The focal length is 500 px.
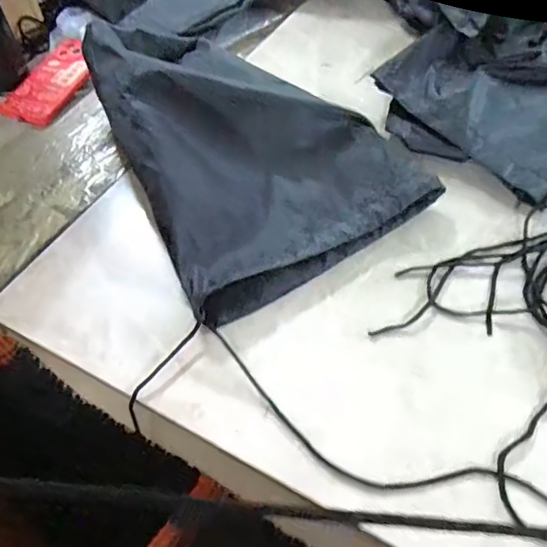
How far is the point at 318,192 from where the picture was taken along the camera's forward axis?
18.98 inches

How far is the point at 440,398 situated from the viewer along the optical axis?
1.268 feet

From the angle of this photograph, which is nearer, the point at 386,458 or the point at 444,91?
the point at 386,458

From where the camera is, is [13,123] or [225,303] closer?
[225,303]

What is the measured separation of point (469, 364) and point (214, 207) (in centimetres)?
26.3

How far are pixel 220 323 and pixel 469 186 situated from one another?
0.969 ft

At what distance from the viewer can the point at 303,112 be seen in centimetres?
51.9

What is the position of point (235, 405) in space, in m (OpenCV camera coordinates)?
(-0.030, 0.104, 0.389)

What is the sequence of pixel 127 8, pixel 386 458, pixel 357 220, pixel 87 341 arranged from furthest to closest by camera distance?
pixel 127 8 → pixel 357 220 → pixel 87 341 → pixel 386 458

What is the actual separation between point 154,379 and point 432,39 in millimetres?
505

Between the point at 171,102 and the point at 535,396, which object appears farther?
the point at 171,102

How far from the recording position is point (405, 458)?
1.184 feet

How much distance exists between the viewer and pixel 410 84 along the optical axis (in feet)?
1.861

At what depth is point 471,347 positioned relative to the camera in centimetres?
41.1

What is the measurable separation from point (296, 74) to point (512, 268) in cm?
37.9

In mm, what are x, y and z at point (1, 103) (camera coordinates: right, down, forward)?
(-354, -221, 644)

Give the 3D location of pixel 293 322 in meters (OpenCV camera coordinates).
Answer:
(0.017, 0.043, 0.431)

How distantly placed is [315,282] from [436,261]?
11.5cm

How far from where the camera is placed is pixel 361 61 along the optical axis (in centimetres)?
67.3

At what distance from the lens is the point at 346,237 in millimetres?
463

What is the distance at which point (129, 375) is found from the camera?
40.5 centimetres

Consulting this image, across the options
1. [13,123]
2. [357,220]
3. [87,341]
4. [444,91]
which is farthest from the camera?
[13,123]

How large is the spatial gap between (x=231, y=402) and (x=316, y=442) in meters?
0.073
